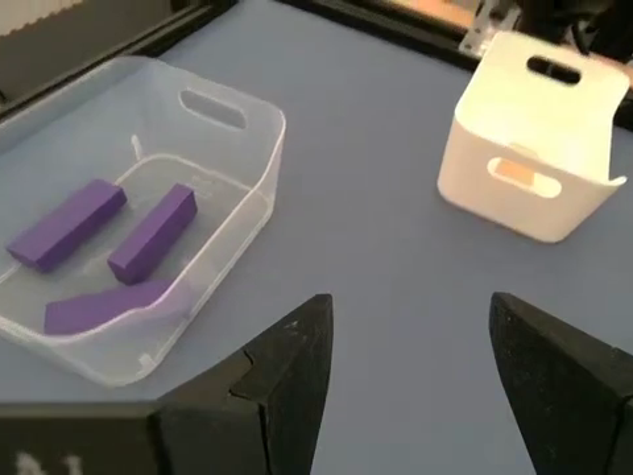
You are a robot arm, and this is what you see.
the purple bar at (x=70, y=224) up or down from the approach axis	down
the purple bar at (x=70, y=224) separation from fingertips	27 centimetres
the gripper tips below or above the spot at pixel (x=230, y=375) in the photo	above
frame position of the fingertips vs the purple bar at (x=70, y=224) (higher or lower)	lower
